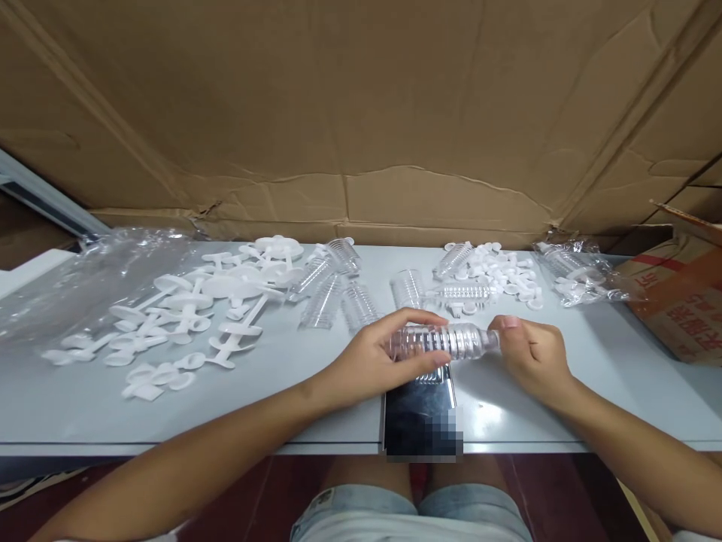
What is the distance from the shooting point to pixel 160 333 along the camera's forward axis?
0.376m

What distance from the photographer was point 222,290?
1.325ft

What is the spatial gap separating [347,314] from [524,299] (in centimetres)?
27.6

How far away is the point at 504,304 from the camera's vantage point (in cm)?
33.6

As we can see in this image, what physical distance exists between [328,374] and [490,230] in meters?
0.417

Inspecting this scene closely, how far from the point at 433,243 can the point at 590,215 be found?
0.292 metres

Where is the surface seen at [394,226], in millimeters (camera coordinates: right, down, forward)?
(66, -114, 453)

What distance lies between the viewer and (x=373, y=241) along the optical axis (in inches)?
19.10

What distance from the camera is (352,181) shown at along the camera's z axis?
1.354 feet

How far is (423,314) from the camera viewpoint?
0.209 metres

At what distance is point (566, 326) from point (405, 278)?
0.855 feet

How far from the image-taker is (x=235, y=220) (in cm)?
50.9

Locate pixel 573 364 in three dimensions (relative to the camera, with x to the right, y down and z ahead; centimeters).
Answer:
(27.3, 16.1, 25.8)

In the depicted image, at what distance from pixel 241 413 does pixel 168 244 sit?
43.0cm

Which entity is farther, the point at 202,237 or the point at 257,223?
the point at 202,237

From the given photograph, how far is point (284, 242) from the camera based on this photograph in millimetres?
468

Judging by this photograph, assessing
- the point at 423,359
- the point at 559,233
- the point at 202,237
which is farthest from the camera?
the point at 202,237

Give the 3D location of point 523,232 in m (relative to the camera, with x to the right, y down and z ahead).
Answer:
(0.320, -0.101, 0.413)

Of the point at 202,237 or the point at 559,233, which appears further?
the point at 202,237

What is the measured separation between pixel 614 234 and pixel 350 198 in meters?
0.517

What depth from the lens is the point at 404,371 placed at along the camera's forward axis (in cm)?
18.3

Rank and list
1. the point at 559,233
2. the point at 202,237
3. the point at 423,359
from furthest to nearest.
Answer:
the point at 202,237, the point at 559,233, the point at 423,359
